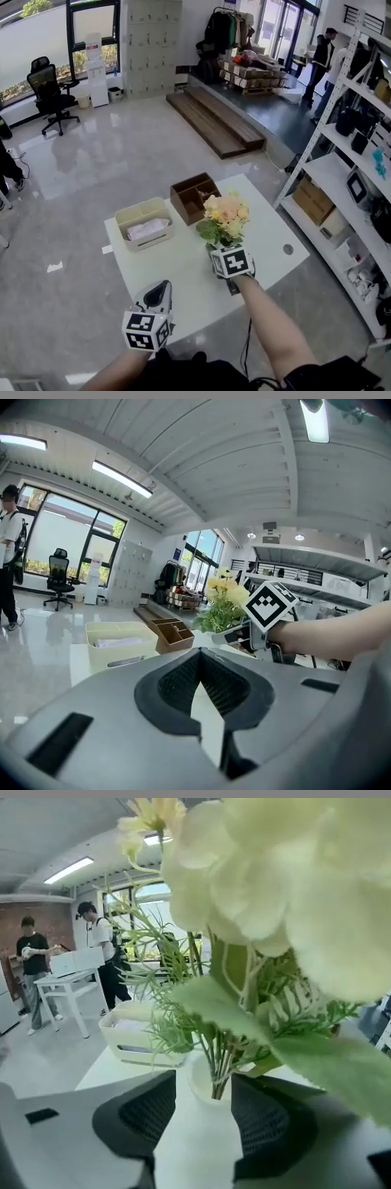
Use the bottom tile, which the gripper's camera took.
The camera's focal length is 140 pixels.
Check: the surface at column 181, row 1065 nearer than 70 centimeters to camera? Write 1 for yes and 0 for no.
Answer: 1
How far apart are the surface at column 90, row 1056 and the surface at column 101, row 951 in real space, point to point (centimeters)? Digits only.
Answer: 125.0
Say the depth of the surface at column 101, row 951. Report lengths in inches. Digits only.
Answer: 63.7
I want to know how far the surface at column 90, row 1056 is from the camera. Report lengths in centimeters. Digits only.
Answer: 128.3
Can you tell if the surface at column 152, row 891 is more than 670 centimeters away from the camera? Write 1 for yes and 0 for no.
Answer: 0
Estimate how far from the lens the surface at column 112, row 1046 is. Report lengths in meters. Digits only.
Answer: 0.316
